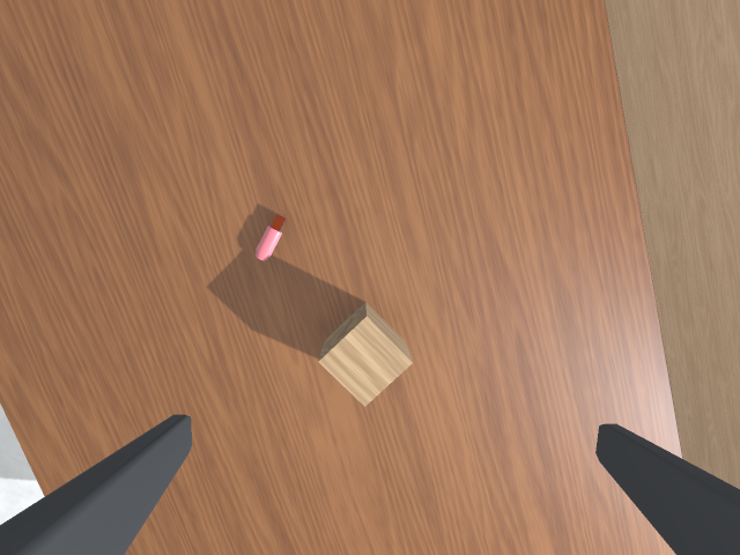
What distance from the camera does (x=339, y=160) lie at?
326 millimetres

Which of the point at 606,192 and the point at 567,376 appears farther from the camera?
the point at 567,376

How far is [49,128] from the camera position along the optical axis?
1.039 ft

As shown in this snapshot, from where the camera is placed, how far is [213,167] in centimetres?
32.5

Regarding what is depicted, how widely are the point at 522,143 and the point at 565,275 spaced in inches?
4.91

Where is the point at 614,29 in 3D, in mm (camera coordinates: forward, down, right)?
(619, -404, 398)

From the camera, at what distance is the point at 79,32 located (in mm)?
306

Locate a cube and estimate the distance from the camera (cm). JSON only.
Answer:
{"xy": [364, 354], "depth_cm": 29.8}

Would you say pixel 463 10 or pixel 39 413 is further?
pixel 39 413

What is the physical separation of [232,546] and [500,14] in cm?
54.7

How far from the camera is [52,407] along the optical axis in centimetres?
35.4

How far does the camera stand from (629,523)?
0.388 metres

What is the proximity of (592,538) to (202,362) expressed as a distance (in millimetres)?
428

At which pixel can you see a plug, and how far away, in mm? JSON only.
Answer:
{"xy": [269, 238], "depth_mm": 324}

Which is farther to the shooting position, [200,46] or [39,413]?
[39,413]

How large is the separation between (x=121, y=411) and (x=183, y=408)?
0.187 feet

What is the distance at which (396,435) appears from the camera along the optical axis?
367mm

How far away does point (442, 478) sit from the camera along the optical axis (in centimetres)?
37.5

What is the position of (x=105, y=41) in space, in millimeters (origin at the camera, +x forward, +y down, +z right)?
(308, -191, -214)
